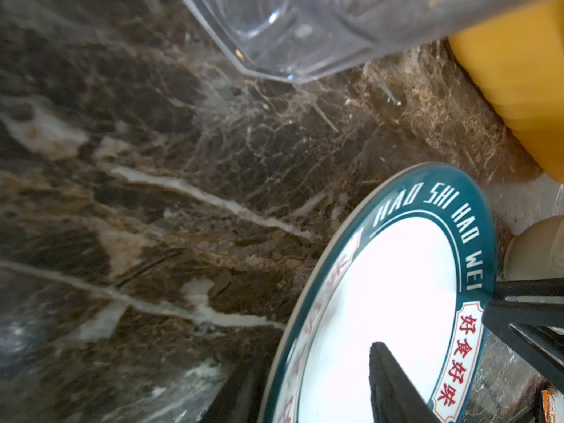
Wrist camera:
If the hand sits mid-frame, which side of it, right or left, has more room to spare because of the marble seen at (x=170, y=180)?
Right
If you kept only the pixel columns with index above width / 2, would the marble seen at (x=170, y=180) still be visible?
No
